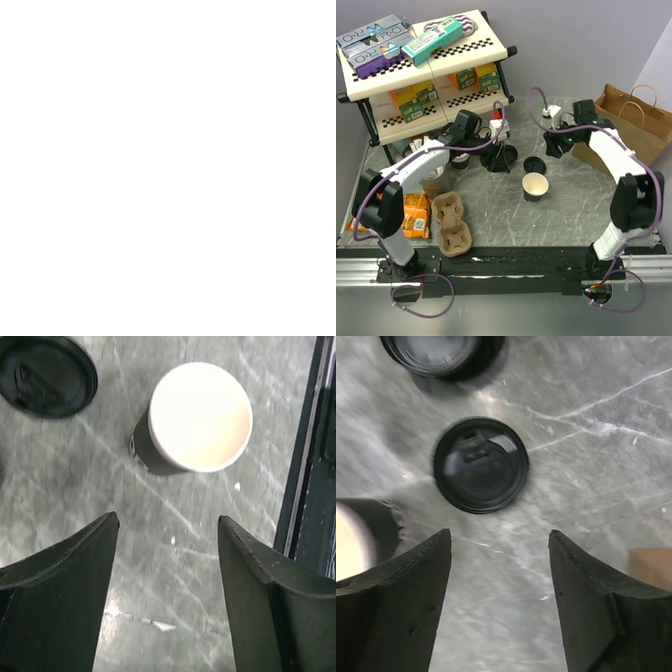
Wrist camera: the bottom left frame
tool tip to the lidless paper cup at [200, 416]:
0.126 meters.
